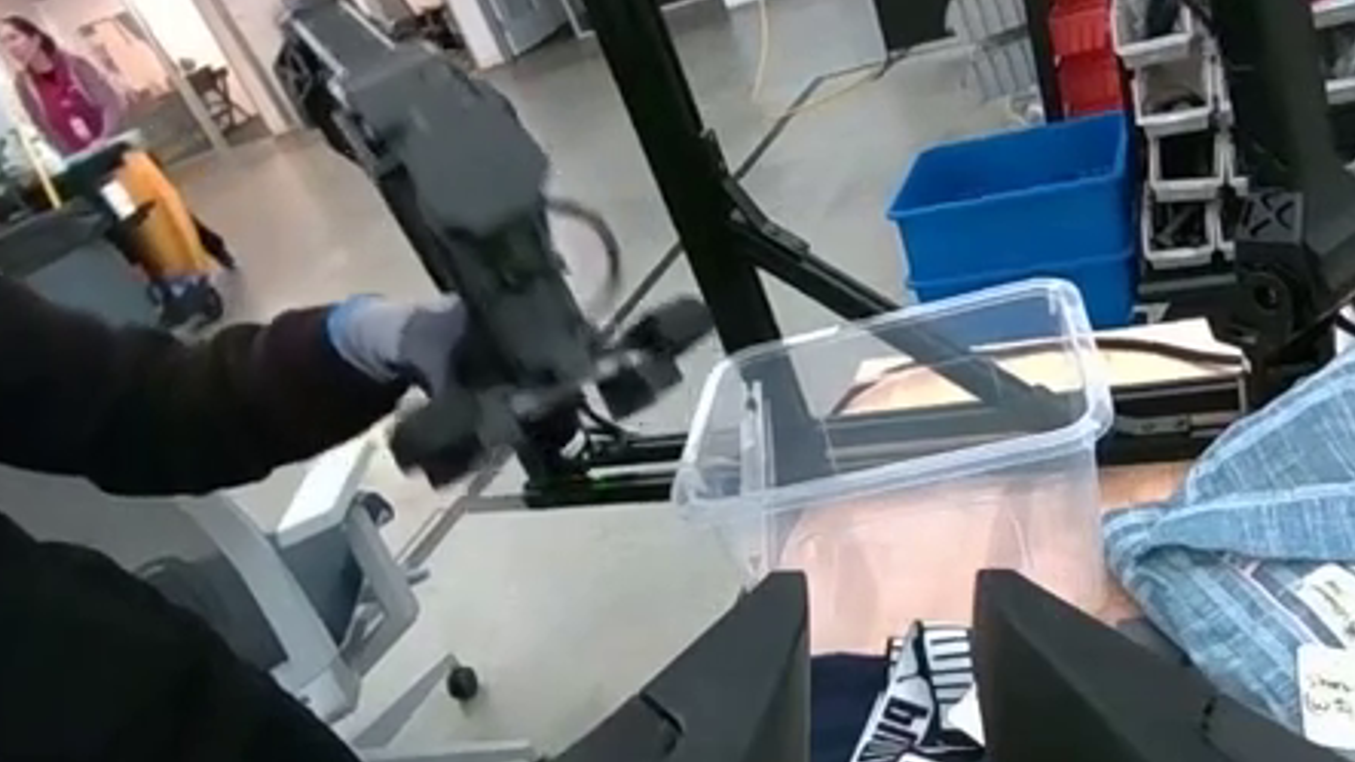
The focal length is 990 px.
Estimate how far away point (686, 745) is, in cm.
6.6
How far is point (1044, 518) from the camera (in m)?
0.555
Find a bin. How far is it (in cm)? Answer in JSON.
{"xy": [1007, 209], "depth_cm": 220.3}
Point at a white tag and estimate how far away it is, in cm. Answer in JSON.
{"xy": [1341, 683], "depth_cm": 45.4}
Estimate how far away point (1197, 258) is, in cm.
224.3
